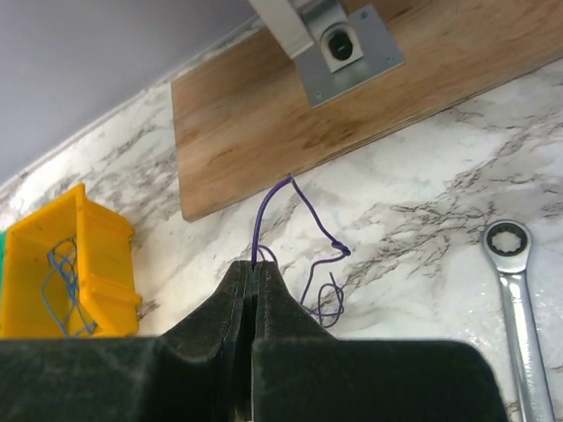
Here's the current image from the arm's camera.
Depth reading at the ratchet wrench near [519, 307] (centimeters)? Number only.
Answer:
26.7
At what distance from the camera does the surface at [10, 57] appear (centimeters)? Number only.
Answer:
49.8
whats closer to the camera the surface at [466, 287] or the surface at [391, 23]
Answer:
surface at [466, 287]
